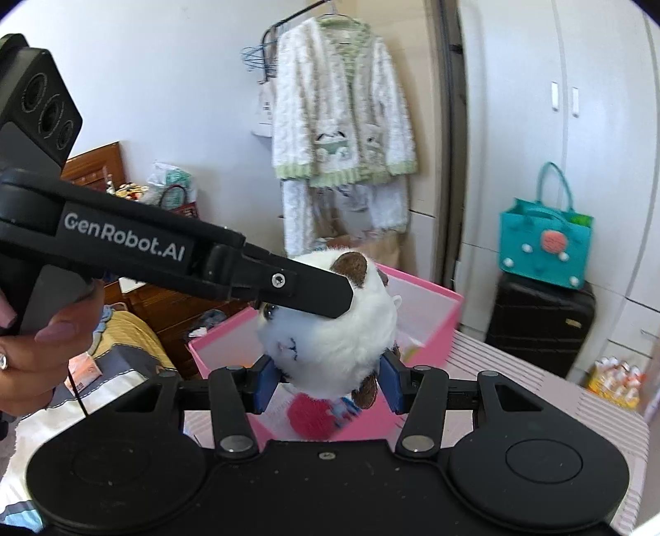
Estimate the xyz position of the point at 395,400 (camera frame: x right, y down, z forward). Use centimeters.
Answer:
(2.4, 4.0, 10.0)

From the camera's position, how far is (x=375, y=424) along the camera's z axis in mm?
281

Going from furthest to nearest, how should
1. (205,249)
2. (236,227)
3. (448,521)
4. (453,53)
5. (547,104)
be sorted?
(236,227) > (453,53) > (547,104) > (205,249) > (448,521)

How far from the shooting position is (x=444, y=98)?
1037mm

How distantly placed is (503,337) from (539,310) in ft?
0.531

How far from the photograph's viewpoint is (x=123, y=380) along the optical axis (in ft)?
2.277

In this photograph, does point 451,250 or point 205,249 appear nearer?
point 205,249

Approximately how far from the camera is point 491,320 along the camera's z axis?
35.58 inches

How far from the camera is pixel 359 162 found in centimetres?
102.7

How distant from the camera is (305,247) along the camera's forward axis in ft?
3.776

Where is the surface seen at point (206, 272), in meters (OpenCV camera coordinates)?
(-0.034, -0.004, 0.084)

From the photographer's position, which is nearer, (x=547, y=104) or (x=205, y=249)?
(x=205, y=249)

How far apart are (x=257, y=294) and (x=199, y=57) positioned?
60.68 inches

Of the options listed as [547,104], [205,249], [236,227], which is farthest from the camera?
[236,227]

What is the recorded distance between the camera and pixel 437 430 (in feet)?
0.201

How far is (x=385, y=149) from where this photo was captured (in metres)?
1.098

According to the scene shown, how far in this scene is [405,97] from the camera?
1076 millimetres

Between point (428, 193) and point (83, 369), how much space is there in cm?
143.6

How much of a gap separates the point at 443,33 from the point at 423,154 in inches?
22.89

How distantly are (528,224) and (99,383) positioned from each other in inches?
51.97

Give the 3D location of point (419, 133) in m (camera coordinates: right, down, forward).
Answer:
(0.388, -0.633, 1.127)

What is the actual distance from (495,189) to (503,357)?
2.466 ft

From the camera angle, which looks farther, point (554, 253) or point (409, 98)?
point (409, 98)
